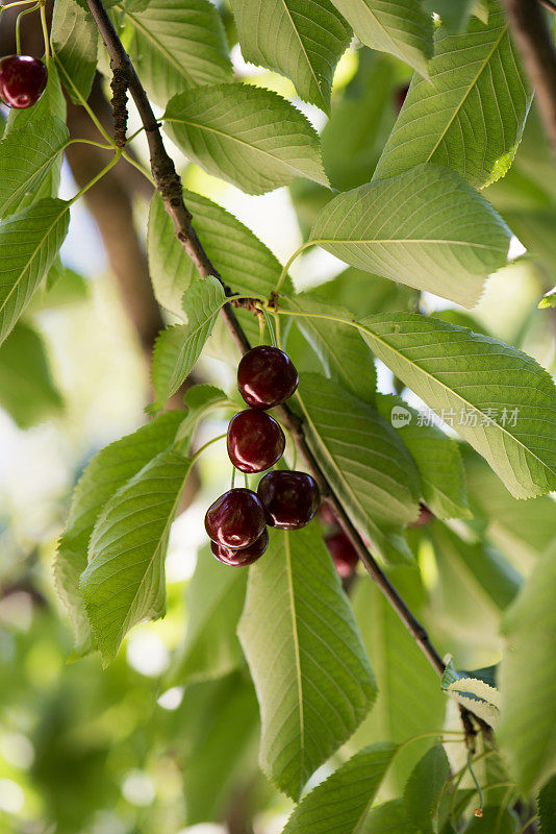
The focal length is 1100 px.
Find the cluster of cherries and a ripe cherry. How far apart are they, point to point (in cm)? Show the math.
Cluster of cherries: pixel (259, 456), depth ≈ 41.1 cm
Ripe cherry: pixel (254, 441), depth ≈ 41.1 cm
Difference in the image plane ≈ 0.6 cm
Depth difference = 41.1 - 41.1 = 0.0 cm
Distance = sqrt(difference in the image plane^2 + depth difference^2) = sqrt(0.6^2 + 0.0^2) = 0.6 cm
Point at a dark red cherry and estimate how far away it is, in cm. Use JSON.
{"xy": [267, 377], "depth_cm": 40.4}
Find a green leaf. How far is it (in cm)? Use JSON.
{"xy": [303, 658], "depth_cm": 46.0}
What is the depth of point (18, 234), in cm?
41.8
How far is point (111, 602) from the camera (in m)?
0.393
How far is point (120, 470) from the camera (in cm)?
44.8
